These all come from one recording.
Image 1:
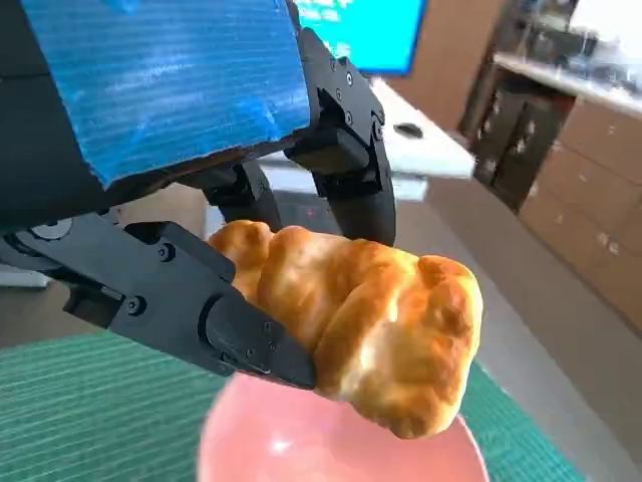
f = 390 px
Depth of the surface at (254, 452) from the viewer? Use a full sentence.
Measured from the camera, the surface at (254, 452) is 314 mm away.
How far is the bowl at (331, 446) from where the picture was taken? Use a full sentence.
The depth at the bowl at (331, 446) is 348 mm.
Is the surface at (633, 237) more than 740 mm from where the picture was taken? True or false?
True.
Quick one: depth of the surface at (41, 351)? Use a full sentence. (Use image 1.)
The range from the camera to the surface at (41, 351) is 401 mm.
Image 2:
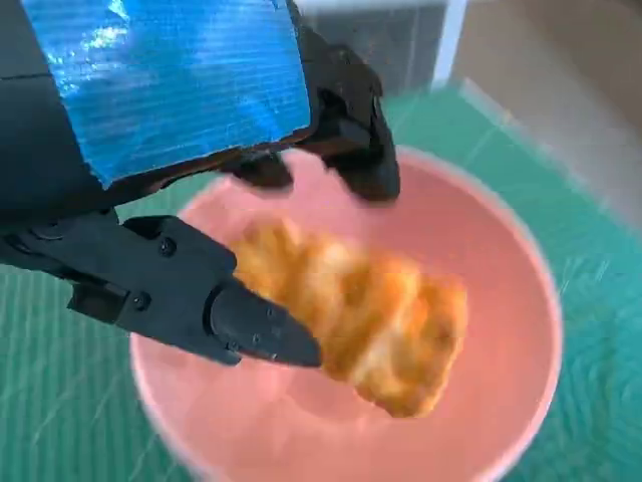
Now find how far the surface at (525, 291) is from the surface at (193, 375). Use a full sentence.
distance from the surface at (193, 375) to the surface at (525, 291) is roughly 173 mm
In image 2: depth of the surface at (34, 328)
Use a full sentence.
The surface at (34, 328) is at a depth of 288 mm.
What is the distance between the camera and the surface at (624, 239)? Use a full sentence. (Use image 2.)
The depth at the surface at (624, 239) is 309 mm.
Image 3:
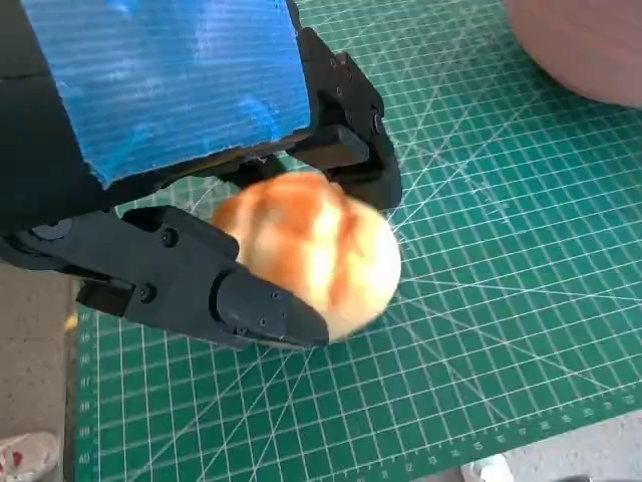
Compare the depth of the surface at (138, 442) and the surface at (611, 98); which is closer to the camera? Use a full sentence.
Depth-wise, of the surface at (138, 442) and the surface at (611, 98), the nearer is the surface at (138, 442).
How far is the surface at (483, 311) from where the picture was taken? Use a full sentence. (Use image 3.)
Looking through the camera, the surface at (483, 311) is about 179 mm away.
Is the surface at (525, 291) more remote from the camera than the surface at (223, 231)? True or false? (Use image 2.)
False.
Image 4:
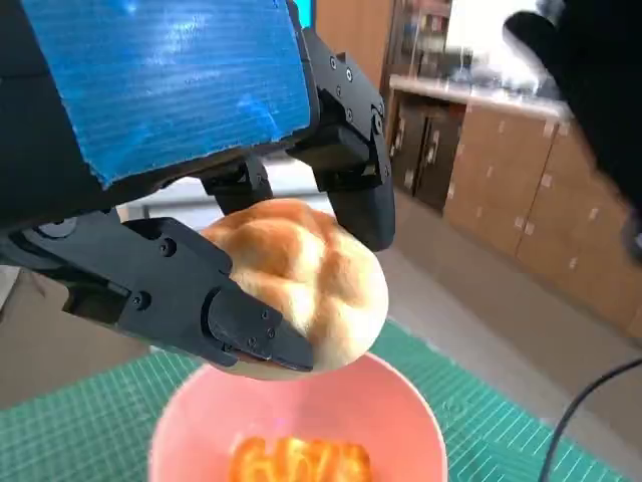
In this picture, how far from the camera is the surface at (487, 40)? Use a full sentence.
The range from the camera to the surface at (487, 40) is 2433 mm.
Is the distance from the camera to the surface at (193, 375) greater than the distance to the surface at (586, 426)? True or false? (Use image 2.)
False.
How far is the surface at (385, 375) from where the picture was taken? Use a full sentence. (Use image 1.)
The surface at (385, 375) lies at roughly 135 mm from the camera.
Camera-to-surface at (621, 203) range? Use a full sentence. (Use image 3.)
The photo places the surface at (621, 203) at a depth of 204 mm.
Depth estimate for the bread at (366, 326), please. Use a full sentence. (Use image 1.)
From where the picture was taken, the bread at (366, 326) is about 131 mm away.
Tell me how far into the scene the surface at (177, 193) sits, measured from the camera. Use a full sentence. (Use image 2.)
From the lens, the surface at (177, 193) is about 367 mm away.
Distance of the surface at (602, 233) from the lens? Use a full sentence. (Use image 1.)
The depth at the surface at (602, 233) is 1938 mm.
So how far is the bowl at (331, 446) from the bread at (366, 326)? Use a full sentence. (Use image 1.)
From the bowl at (331, 446) to the bread at (366, 326) it is 265 mm.
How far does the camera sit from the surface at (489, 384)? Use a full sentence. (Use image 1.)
The distance from the camera to the surface at (489, 384) is 466 mm.
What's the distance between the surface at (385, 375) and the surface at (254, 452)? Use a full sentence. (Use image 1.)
Taking depth into account, the surface at (385, 375) and the surface at (254, 452) are 230 mm apart.
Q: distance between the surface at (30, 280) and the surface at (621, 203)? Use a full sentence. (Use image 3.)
The real-world distance between the surface at (30, 280) and the surface at (621, 203) is approximately 298 mm.
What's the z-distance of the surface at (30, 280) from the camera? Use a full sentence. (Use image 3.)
The range from the camera to the surface at (30, 280) is 185 mm.
